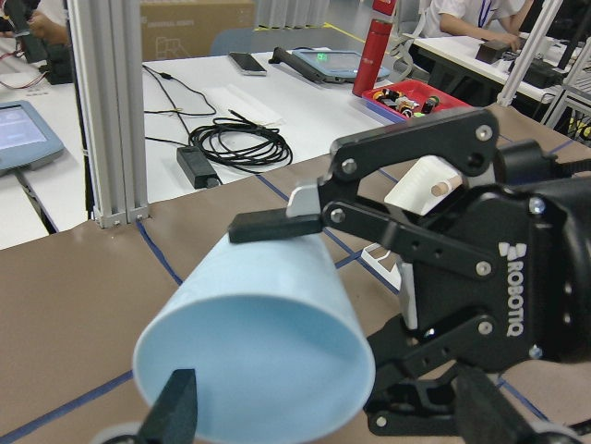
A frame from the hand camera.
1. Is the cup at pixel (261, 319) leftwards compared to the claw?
Yes.
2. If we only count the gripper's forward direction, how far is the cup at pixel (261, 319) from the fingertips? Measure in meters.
Something like 0.011 m.
